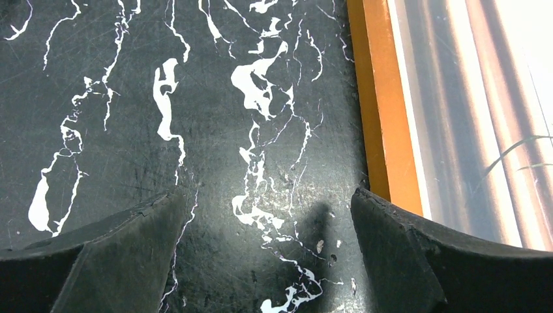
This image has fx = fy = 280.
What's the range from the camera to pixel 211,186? 6.2 in.
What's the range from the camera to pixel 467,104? 7.7 in.
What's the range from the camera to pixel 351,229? 6.5 in.
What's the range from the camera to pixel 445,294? 2.8 in.
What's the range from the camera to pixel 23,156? 5.6 in.
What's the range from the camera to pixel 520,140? 7.8 in.
